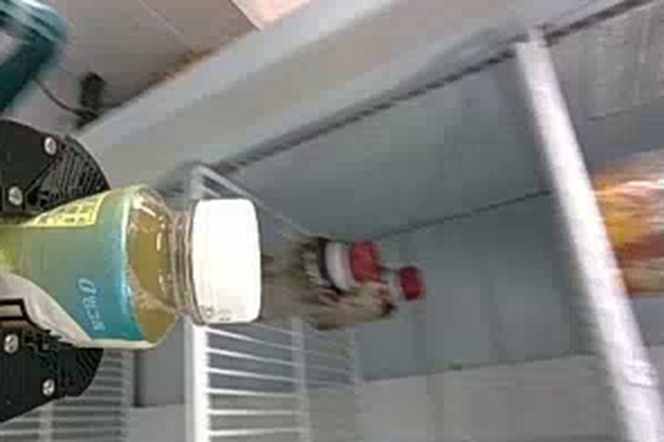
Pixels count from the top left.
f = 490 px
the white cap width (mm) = 21
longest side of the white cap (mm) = 37
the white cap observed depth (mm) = 142
